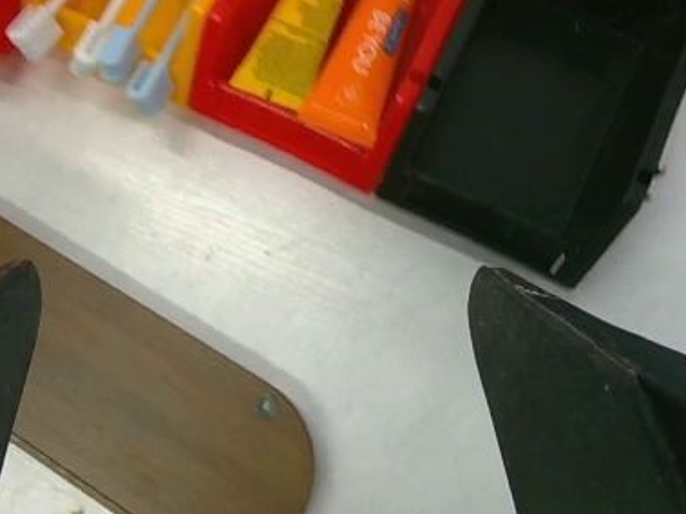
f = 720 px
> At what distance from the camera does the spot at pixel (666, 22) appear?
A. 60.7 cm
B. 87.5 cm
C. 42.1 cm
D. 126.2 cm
C
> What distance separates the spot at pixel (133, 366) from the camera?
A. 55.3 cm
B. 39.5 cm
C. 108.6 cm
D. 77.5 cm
B
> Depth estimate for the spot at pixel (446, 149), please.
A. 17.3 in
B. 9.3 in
A
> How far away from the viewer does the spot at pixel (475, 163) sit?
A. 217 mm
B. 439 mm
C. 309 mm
B
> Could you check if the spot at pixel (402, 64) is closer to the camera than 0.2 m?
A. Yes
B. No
B
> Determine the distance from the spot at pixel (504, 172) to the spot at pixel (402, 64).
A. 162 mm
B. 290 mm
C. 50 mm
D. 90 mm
D
